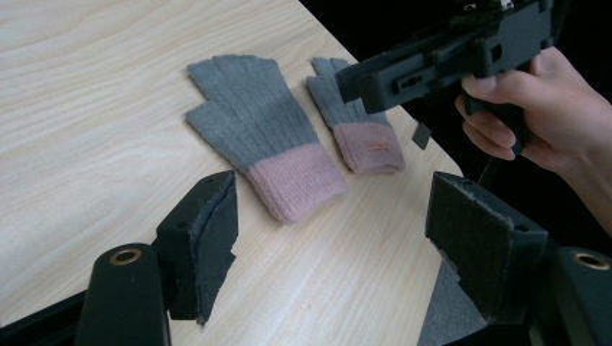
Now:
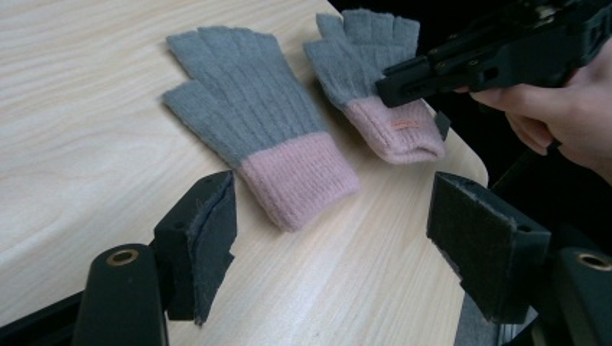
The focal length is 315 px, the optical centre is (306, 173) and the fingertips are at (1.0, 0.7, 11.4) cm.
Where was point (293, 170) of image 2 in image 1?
[290, 175]
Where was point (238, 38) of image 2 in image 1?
[245, 64]
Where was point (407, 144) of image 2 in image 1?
[378, 162]
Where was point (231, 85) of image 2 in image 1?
[240, 105]
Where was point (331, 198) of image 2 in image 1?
[321, 198]
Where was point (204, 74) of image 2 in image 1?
[218, 95]
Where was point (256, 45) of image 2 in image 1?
[260, 69]
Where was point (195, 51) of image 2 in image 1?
[210, 76]
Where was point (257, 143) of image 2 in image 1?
[261, 153]
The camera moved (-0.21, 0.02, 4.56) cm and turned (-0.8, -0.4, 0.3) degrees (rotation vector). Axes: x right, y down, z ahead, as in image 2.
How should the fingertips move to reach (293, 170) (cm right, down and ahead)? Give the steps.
Same point in image 1: (290, 175)
Lens distortion: small
Corrected for the turn = (290, 175) rotated by (0.8, 0.4, -0.3) degrees = (292, 171)
Shift in x = 292 − 293 = -1 px, too small to triangulate
Estimated depth ≈ 19.8 cm
Right of the camera = (x − centre x) × depth ÷ focal length = (293 − 306) × 19.8 ÷ 315 = -0.8 cm
Down from the camera = (y − centre y) × depth ÷ focal length = (170 − 173) × 19.8 ÷ 315 = -0.2 cm
From the fingertips = (right, down, depth) − fingertips = (-0.8, -0.2, 19.8) − (1.0, 0.7, 11.4) = (-1.8, -0.9, 8.4) cm
Would closing now pinch that exact spot? no
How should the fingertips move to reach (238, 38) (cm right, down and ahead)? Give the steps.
Same point in image 1: (245, 64)
Lens distortion: small
Corrected for the turn = (245, 64) rotated by (0.8, 0.4, -0.3) degrees = (246, 60)
Shift in y = 60 − 38 = 22 px
Pixels from centre = 60 − 173 = -113 px
Depth = (focal length × move down − pixels from centre × move ahead) ÷ shift = (315 × 0.02 − (-113) × 4.56) ÷ 22 = (6.3 − (-515.28)) ÷ 22 = 521.58 ÷ 22 = 23.7 cm
Right of the camera = (x − centre x) × depth ÷ focal length = (238 − 306) × 23.7 ÷ 315 = -5.1 cm
Down from the camera = (y − centre y) × depth ÷ focal length = (38 − 173) × 23.7 ÷ 315 = -10.2 cm
From the fingertips = (right, down, depth) − fingertips = (-5.1, -10.2, 23.7) − (1.0, 0.7, 11.4) = (-6.1, -10.9, 12.3) cm
Would closing now pinch that exact spot? no
